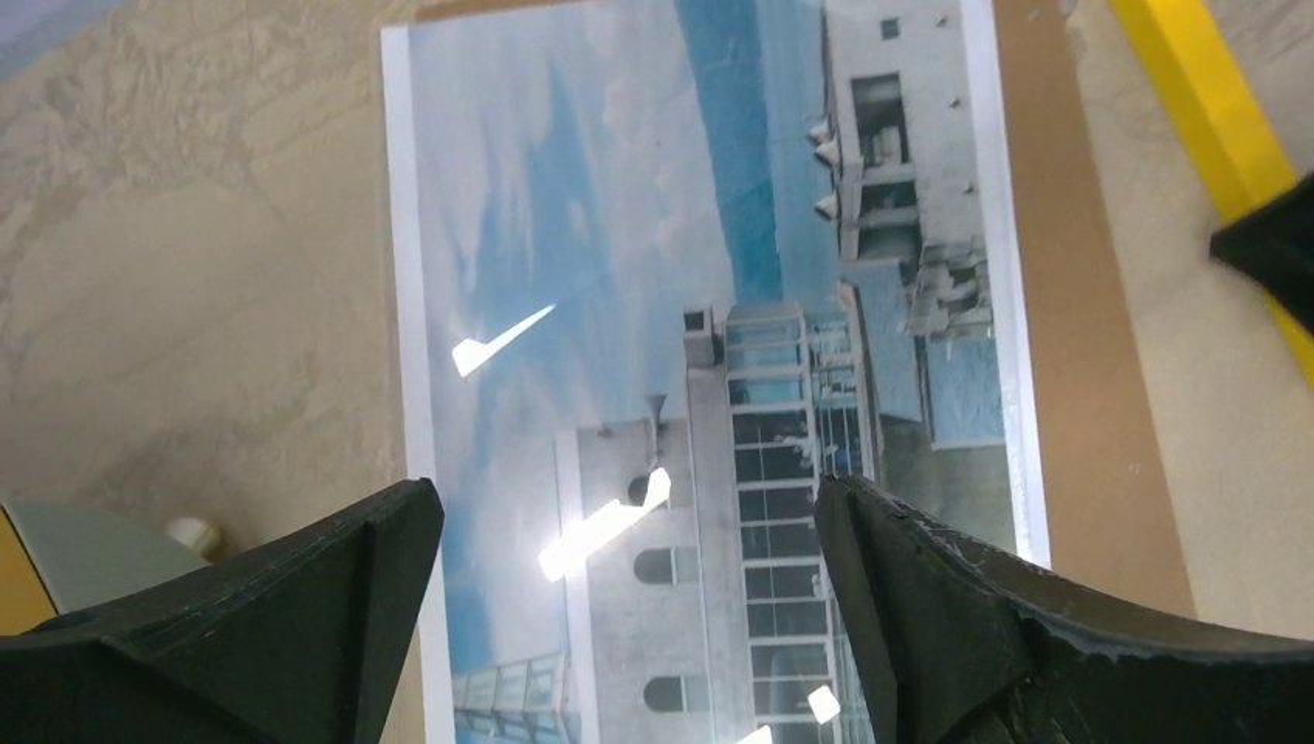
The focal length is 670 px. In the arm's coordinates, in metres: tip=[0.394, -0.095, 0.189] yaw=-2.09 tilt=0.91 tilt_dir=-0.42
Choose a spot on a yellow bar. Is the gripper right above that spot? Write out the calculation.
Yellow bar: at (1189, 62)
Spot straight below the gripper: (692, 458)
Error right in the image ≈ 0.220 m
Error up in the image ≈ 0.174 m
Image right, in the arm's axes = (cos(yaw), sin(yaw)) = (cos(-2.09), sin(-2.09)) = (-0.496, -0.868)
Image up, in the arm's axes = (-sin(yaw), cos(yaw)) = (0.868, -0.496)
Move = error right · image right + error up · image up = 0.220 · (-0.496, -0.868) + 0.174 · (0.868, -0.496) = (0.042, -0.277) m
New position = tip + move = (0.394, -0.095) + (0.042, -0.277) = (0.436, -0.372) m
Length of the move = √(0.042² + (-0.277)²) = 0.280 m
Lined up (within 0.02 m)? 0.280 ≥ 0.02, so no
